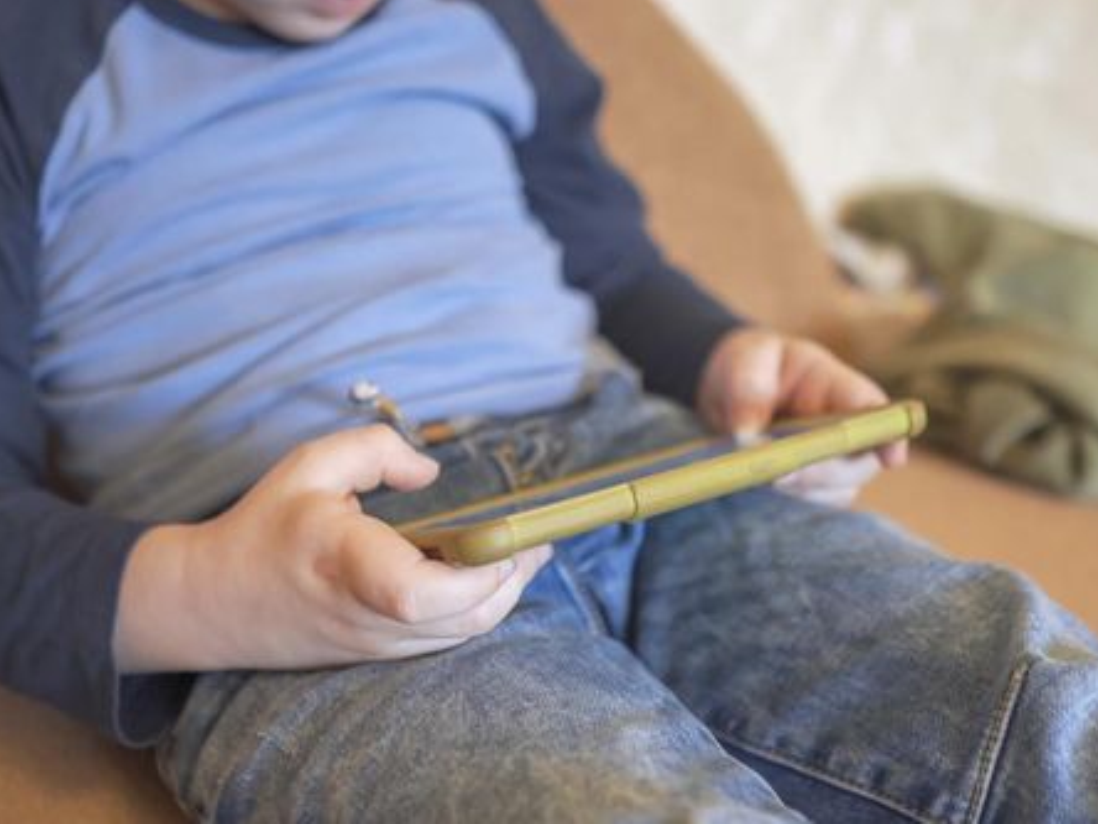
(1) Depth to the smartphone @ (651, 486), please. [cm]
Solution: about 60.7 cm
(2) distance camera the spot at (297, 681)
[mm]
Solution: about 652 mm
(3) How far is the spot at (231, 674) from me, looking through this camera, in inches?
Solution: about 26.5 in
